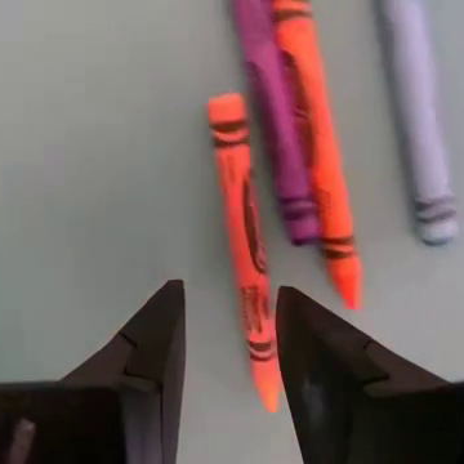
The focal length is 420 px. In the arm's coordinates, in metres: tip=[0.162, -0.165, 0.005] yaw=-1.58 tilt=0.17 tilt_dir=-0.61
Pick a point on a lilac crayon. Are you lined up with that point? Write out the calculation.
Lilac crayon: at (416, 115)
Going straight down, the gripper lands at: (233, 304)
Error right in the image ≈ 0.039 m
Error up in the image ≈ 0.047 m
Image right, in the arm's axes = (cos(yaw), sin(yaw)) = (cos(-1.58), sin(-1.58)) = (-0.009, -1.000)
Image up, in the arm's axes = (-sin(yaw), cos(yaw)) = (1.000, -0.009)
Move = error right · image right + error up · image up = 0.039 · (-0.009, -1.000) + 0.047 · (1.000, -0.009) = (0.047, -0.039) m
Target = tip + move = (0.162, -0.165) + (0.047, -0.039) = (0.209, -0.204) m
Length of the move = √(0.047² + (-0.039)²) = 0.061 m
Lined up (within 0.02 m)? 0.061 ≥ 0.02, so no
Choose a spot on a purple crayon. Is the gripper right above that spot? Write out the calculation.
Purple crayon: at (272, 115)
Going straight down, the gripper lands at: (233, 304)
Error right in the image ≈ 0.006 m
Error up in the image ≈ 0.047 m
Image right, in the arm's axes = (cos(yaw), sin(yaw)) = (cos(-1.58), sin(-1.58)) = (-0.009, -1.000)
Image up, in the arm's axes = (-sin(yaw), cos(yaw)) = (1.000, -0.009)
Move = error right · image right + error up · image up = 0.006 · (-0.009, -1.000) + 0.047 · (1.000, -0.009) = (0.047, -0.006) m
Target = tip + move = (0.162, -0.165) + (0.047, -0.006) = (0.209, -0.171) m
Length of the move = √(0.047² + (-0.006)²) = 0.047 m
Lined up (within 0.02 m)? 0.047 ≥ 0.02, so no
